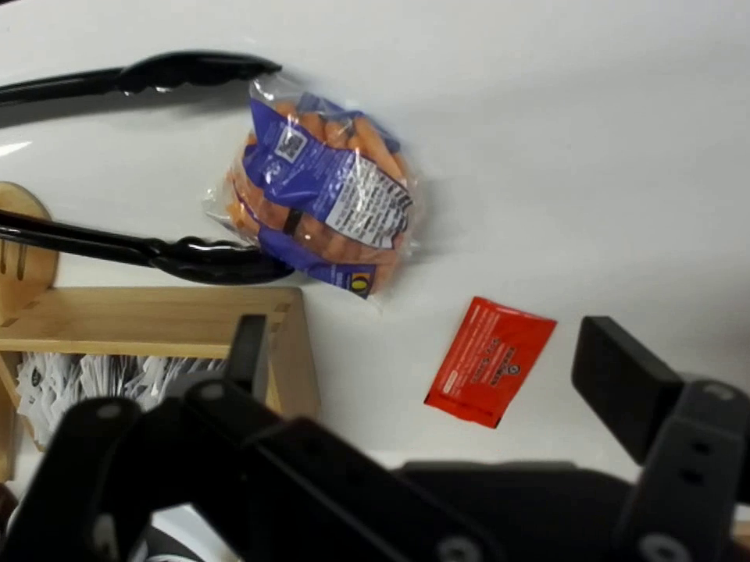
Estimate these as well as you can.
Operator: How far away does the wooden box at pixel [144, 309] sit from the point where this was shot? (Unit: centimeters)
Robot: The wooden box at pixel [144, 309] sits about 33.4 centimeters away.
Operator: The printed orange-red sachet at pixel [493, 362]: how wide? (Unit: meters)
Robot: I'd say 0.046 meters.
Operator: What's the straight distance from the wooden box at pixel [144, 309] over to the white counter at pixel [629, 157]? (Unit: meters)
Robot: About 0.261 meters apart.
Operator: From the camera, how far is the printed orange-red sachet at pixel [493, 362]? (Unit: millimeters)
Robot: Close to 321 millimeters.
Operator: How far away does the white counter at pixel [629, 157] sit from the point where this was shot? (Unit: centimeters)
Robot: The white counter at pixel [629, 157] sits about 25.5 centimeters away.
